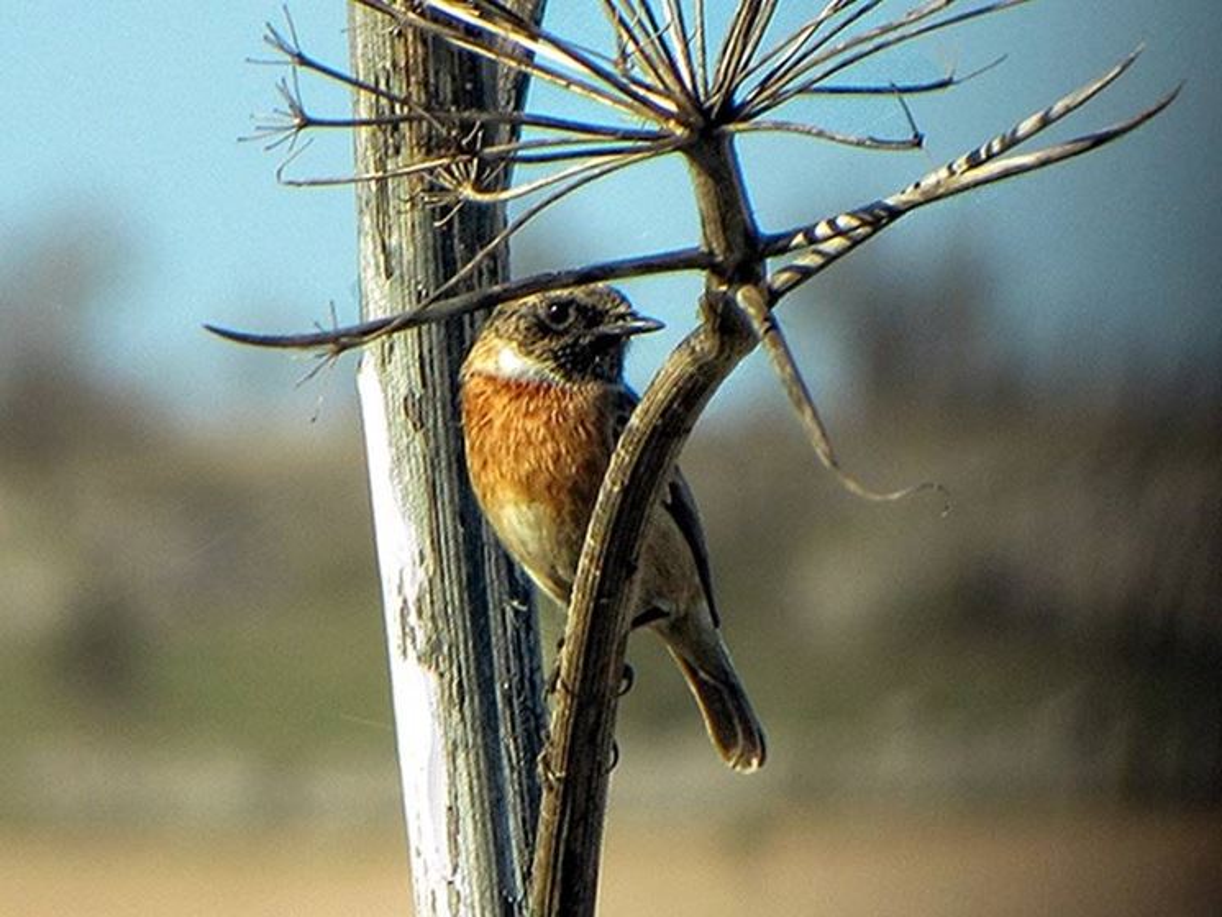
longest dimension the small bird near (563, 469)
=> Approximately 13.5 centimeters.
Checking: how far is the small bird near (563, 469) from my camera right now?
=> Approximately 82.2 centimeters.
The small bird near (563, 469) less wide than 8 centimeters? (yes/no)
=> Yes.
